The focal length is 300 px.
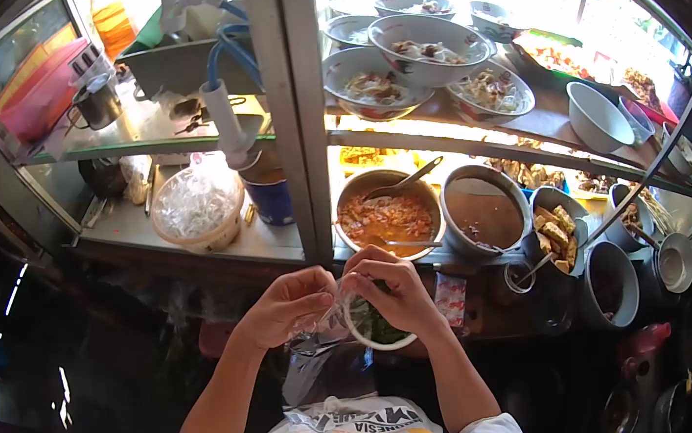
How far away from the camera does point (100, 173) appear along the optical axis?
0.657 m

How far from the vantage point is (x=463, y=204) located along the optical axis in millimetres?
658

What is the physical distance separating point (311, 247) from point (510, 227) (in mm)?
451

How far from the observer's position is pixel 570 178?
811mm

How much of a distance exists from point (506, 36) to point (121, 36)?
88.2cm

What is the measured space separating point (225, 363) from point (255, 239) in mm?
406

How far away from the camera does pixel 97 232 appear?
681 mm

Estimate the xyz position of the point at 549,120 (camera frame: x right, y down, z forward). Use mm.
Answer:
(361, -161, 417)

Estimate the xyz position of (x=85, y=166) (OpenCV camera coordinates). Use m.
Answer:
(-0.768, -0.147, 0.640)

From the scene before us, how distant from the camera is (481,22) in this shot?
0.452 metres

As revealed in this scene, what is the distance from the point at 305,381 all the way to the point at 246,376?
9.3 centimetres

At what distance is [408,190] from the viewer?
2.255 feet

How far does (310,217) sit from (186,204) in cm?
31.3

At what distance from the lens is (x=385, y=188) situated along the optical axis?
69.5cm

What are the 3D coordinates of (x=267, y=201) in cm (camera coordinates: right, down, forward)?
(-17.4, -3.2, 65.2)

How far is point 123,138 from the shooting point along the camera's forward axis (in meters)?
0.743

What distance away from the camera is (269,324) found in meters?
0.321

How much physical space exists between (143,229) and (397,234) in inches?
26.15
